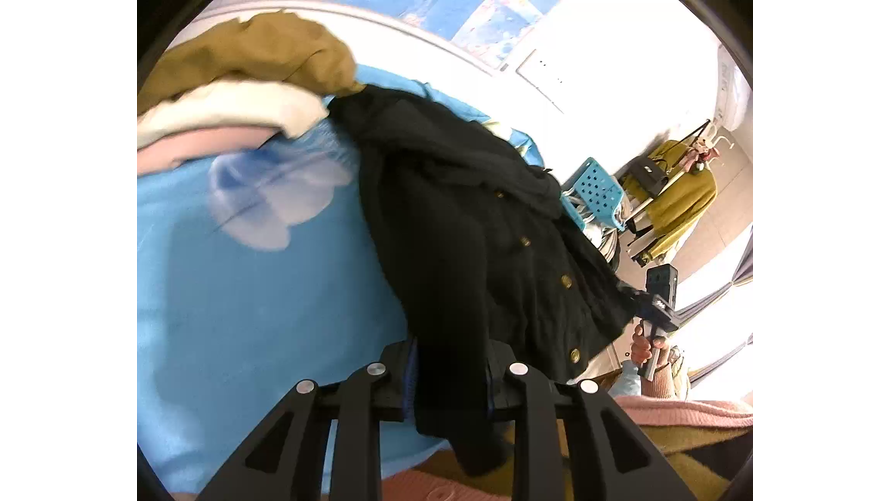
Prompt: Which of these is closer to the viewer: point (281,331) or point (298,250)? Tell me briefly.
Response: Point (281,331), it seems.

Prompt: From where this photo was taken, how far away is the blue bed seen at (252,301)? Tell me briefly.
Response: Looks like 0.12 metres.

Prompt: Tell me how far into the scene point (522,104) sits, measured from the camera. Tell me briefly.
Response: Approximately 0.50 metres.

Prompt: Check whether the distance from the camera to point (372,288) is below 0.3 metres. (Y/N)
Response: Y

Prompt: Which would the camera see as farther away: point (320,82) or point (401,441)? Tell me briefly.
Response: Point (320,82) is further away.

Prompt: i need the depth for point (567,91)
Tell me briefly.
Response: That's 0.47 metres.

